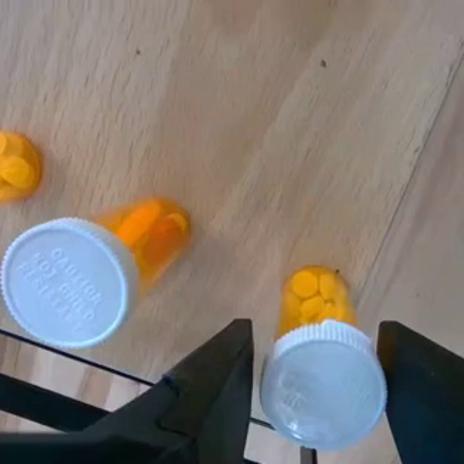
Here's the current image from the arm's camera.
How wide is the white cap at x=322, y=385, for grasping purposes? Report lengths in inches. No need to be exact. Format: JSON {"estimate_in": 1}
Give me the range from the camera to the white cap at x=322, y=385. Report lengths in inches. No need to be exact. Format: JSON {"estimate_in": 4}
